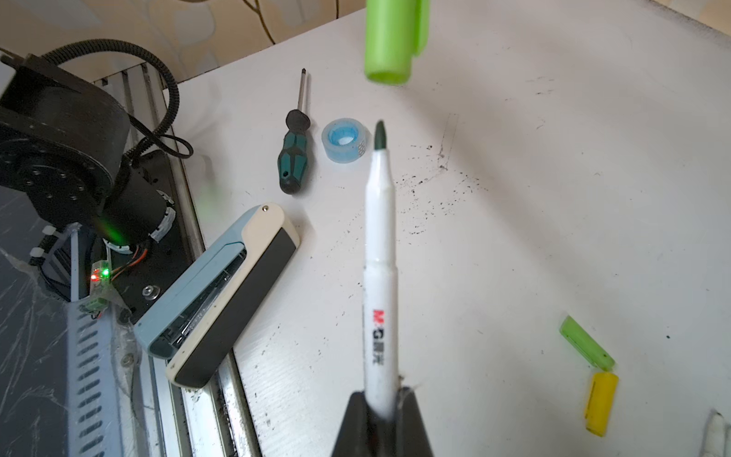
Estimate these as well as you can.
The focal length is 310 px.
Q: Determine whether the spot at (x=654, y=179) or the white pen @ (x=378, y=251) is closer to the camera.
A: The white pen @ (x=378, y=251).
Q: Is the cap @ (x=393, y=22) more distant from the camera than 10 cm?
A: Nope.
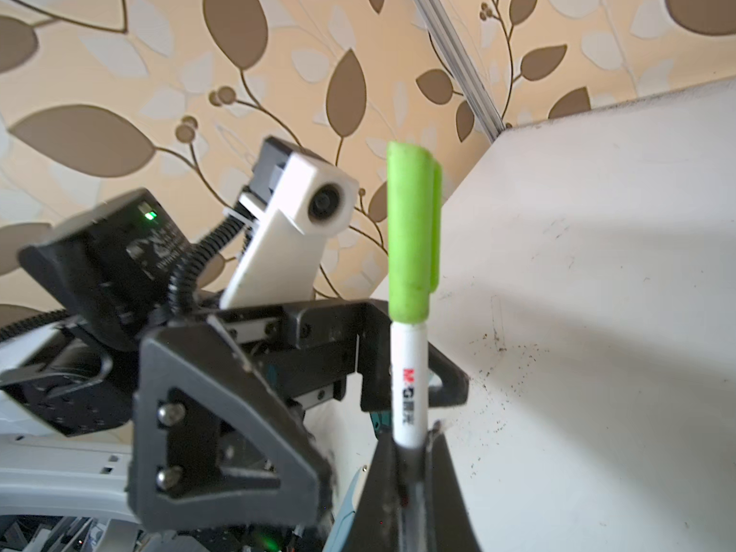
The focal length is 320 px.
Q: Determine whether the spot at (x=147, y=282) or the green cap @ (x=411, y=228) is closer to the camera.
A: The green cap @ (x=411, y=228).
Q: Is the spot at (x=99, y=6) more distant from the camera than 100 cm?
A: Nope.
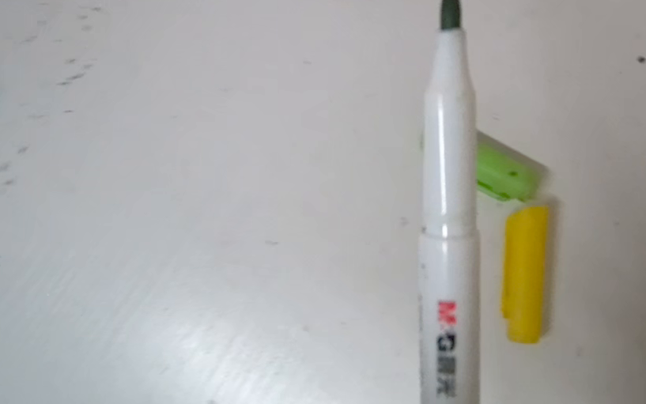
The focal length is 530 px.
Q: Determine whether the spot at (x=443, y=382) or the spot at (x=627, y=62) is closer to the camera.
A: The spot at (x=443, y=382).
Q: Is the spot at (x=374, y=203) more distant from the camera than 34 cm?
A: Nope.
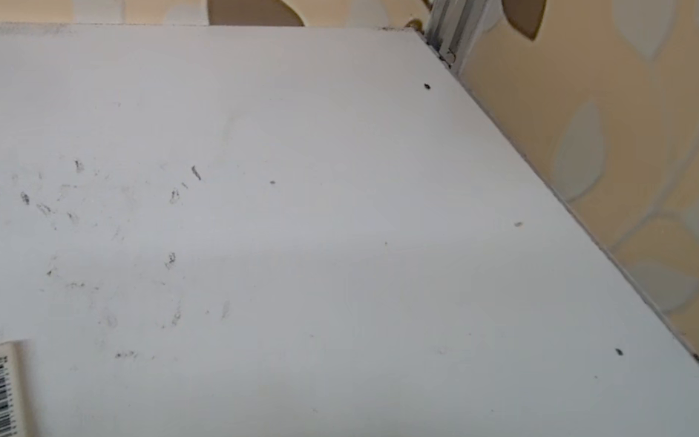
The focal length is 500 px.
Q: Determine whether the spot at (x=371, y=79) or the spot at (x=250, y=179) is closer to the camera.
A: The spot at (x=250, y=179).
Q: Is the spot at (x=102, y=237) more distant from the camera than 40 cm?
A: Nope.
